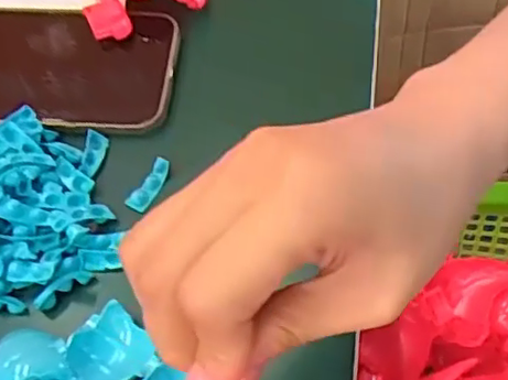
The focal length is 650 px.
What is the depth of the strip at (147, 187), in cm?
33.4
